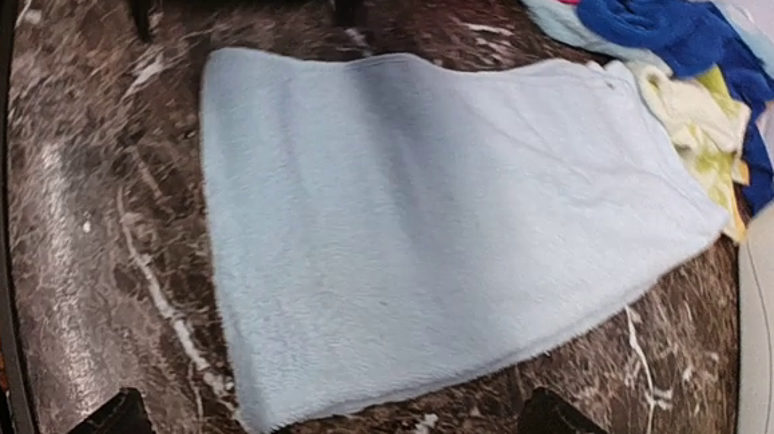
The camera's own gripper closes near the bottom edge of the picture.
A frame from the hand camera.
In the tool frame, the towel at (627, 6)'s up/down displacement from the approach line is 92 millimeters up.
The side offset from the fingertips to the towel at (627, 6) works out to 266 millimeters right.
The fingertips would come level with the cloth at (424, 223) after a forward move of 125 millimeters.
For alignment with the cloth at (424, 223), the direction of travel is right.
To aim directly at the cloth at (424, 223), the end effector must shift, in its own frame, down.
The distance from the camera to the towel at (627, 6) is 336 millimeters.
